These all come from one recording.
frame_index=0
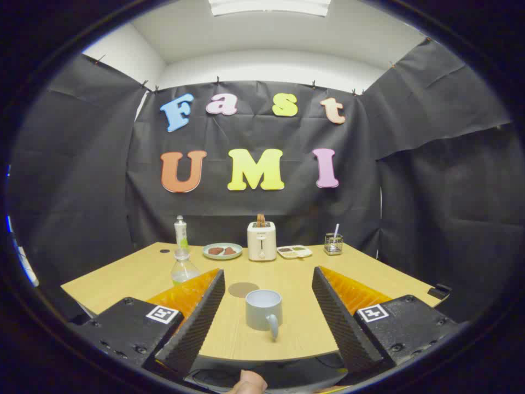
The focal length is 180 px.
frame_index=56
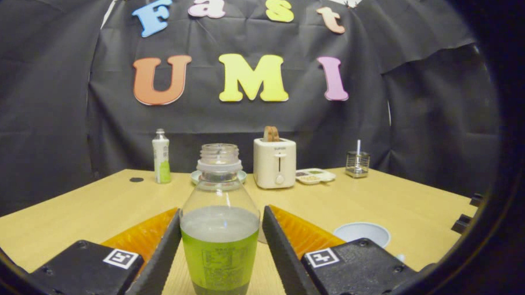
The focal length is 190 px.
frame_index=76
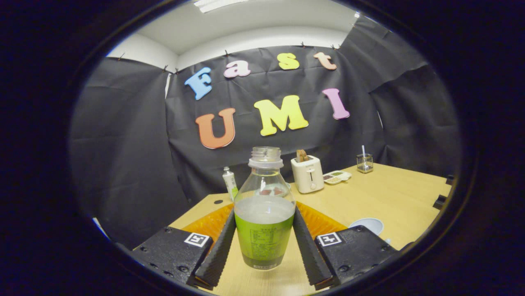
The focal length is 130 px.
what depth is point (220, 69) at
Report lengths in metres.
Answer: 0.919
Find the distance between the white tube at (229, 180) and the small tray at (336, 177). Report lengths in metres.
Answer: 0.577
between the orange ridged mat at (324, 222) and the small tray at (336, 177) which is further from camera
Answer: small tray
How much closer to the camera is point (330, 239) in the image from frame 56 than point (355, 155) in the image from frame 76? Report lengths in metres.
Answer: 0.762
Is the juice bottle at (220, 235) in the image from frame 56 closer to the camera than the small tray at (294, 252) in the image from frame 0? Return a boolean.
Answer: True
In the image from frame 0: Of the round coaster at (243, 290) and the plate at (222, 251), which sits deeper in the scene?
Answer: plate
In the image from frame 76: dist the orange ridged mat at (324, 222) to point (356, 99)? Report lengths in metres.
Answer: 1.205
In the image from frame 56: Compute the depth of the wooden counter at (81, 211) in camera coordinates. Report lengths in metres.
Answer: 0.245
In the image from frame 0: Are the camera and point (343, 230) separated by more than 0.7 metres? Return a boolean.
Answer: True
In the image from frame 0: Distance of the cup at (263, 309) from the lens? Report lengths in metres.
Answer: 0.268
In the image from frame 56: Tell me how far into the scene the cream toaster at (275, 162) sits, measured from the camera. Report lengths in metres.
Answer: 0.586
